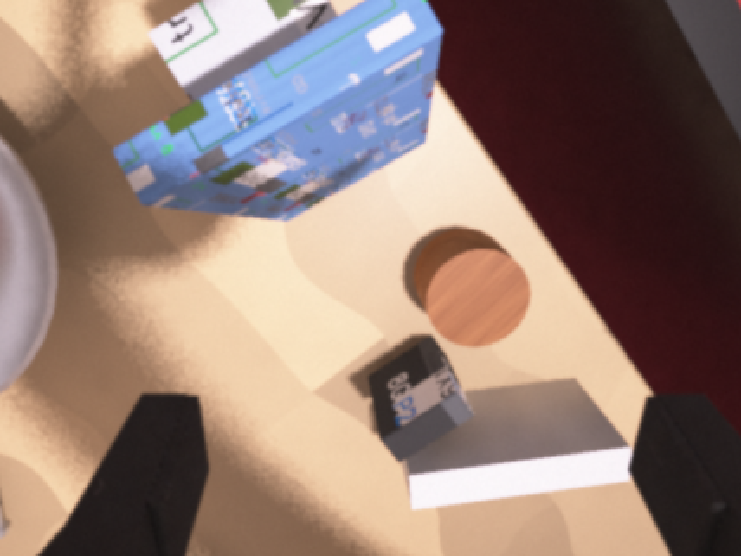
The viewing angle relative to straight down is 22°.
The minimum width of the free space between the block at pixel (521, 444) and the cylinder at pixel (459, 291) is 4.8 cm.
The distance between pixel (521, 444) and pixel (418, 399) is 6.0 cm.
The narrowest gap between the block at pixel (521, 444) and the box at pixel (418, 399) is 0.5 cm.
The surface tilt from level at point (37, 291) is 56°.
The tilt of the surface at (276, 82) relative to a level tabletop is 20°.
